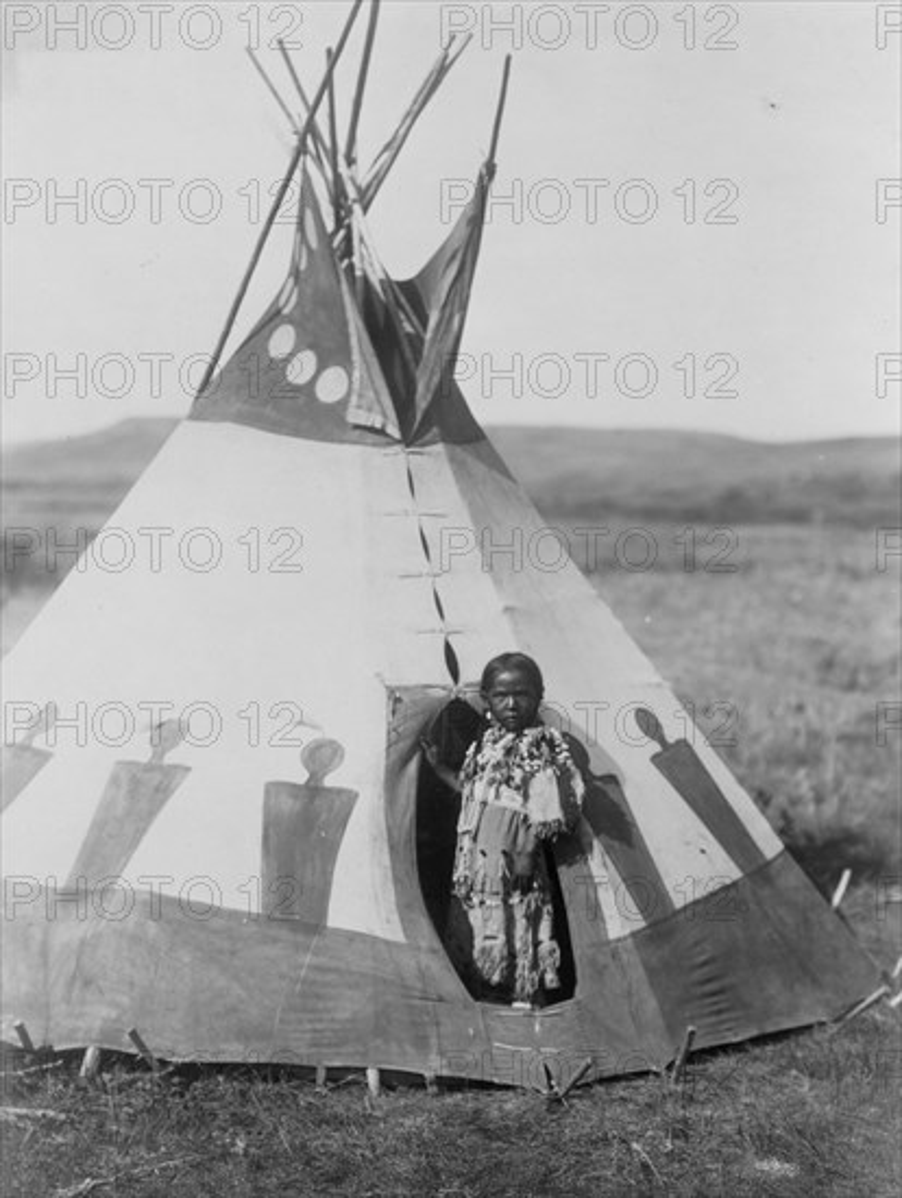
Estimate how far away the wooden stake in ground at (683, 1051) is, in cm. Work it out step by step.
Opposite edges: (695, 1027), (670, 1080)
True size ≈ 22.8 cm
Size in pixels = √((695 - 670)² + (1080 - 1027)²) = 59 px
Focal length ≈ 1400 px
Depth = focal length · true size / size in pixels = 1400 · 22.8 / 59 = 541.0 cm
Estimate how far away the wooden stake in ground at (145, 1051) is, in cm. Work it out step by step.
Opposite edges: (128, 1030), (158, 1072)
True size ≈ 18.9 cm
Size in pixels = √((158 - 128)² + (1072 - 1030)²) = 52 px
Depth = focal length · true size / size in pixels = 1400 · 18.9 / 52 = 508.8 cm
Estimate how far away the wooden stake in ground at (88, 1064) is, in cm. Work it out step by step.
Opposite edges: (95, 1045), (85, 1082)
True size ≈ 14.0 cm
Size in pixels = √((95 - 85)² + (1082 - 1045)²) = 38 px
Depth = focal length · true size / size in pixels = 1400 · 14.0 / 38 = 515.8 cm
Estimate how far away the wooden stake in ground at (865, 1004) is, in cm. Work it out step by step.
Opposite edges: (838, 1029), (890, 987)
True size ≈ 29.0 cm
Size in pixels = √((890 - 838)² + (1029 - 987)²) = 67 px
Depth = focal length · true size / size in pixels = 1400 · 29.0 / 67 = 606.0 cm
